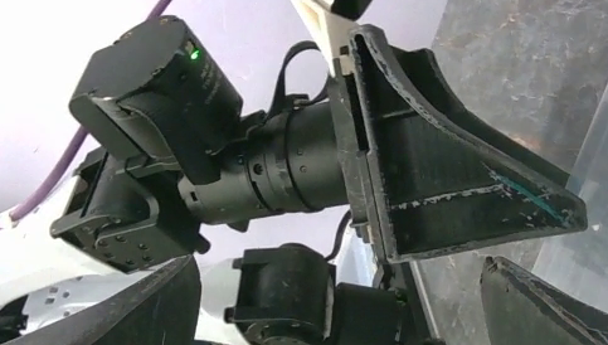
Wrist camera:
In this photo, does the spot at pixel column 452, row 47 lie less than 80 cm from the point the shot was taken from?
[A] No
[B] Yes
B
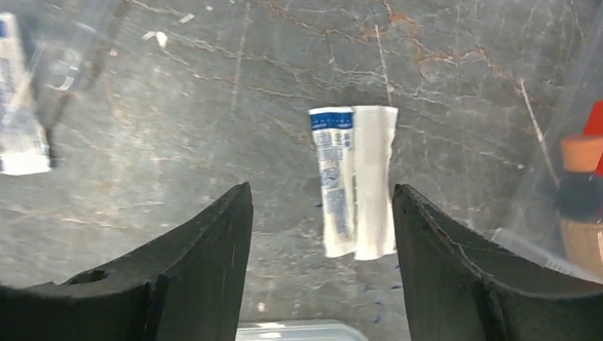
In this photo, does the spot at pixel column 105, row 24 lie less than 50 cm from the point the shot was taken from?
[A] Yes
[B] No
A
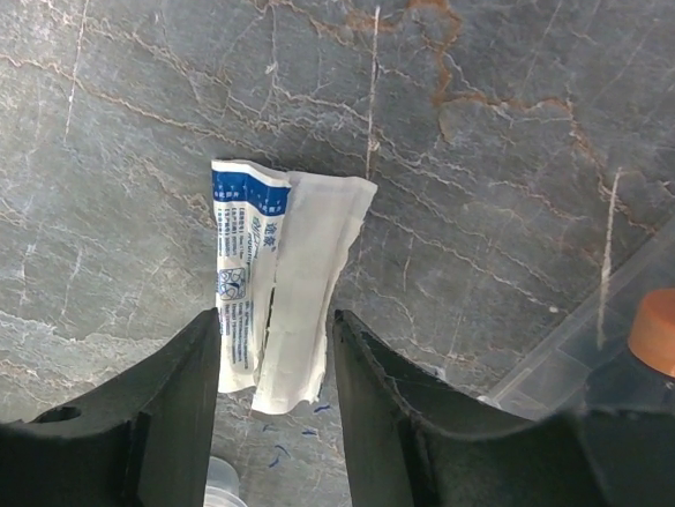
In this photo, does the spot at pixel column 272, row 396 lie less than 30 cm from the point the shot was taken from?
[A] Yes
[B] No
A
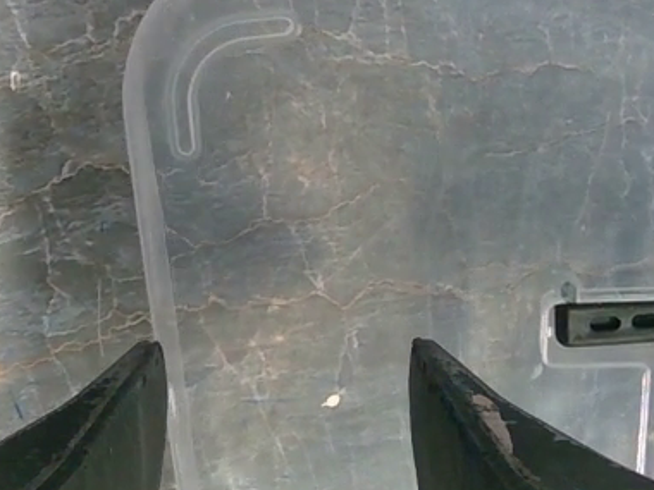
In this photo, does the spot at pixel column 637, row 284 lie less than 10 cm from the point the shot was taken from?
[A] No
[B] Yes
A
